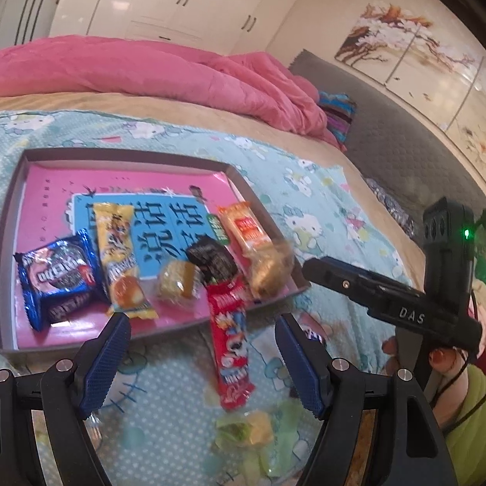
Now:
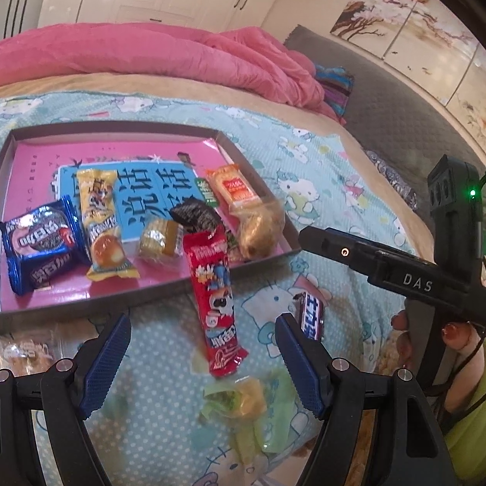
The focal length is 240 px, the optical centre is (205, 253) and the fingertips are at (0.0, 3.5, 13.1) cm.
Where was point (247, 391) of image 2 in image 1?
[257, 423]
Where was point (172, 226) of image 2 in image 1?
[190, 268]
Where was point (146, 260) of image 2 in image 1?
[164, 301]
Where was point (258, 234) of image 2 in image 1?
[268, 276]
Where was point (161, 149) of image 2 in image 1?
[173, 181]
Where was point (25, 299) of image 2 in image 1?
[43, 335]
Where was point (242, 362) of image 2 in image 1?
[250, 395]
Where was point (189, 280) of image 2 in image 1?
[204, 321]
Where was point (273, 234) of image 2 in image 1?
[282, 276]
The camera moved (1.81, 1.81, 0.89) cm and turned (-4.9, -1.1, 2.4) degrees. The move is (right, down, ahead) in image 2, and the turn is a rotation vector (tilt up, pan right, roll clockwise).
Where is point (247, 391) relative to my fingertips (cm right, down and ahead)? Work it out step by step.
Match in image 1: (257, 423)
Lens distortion: too large to triangulate
Depth: about 14.9 cm
Right of the camera: about 3.1 cm
Down from the camera: about 9.9 cm
From the fingertips = (right, down, depth) - fingertips = (3.1, 9.9, 14.9) - (0.0, 3.5, 13.1) = (3.1, 6.4, 1.8) cm
Would closing now pinch that exact spot? no
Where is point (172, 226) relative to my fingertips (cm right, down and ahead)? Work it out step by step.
Match in image 1: (190, 268)
Lens distortion: small
Corrected for the turn = (190, 268) rotated by (4.9, 1.1, -2.4) degrees = (195, 248)
Shift in x = 195 - 172 = 23 px
Pixels from centre = 195 - 205 = -10 px
Depth = (focal length * move right - pixels from centre * move ahead) / shift = (240 * 1.81 - (-10) * 0.89) / 23 = (434.4 - (-8.9)) / 23 = 443.3 / 23 = 19.3 cm
Right of the camera = (x - centre x) * depth / focal length = (172 - 205) * 19.3 / 240 = -2.7 cm
Down from the camera = (y - centre y) * depth / focal length = (226 - 253) * 19.3 / 240 = -2.2 cm
From the fingertips = (right, down, depth) - fingertips = (-2.7, -2.2, 19.3) - (0.0, 3.5, 13.1) = (-2.7, -5.7, 6.2) cm
Would closing now pinch that exact spot? no
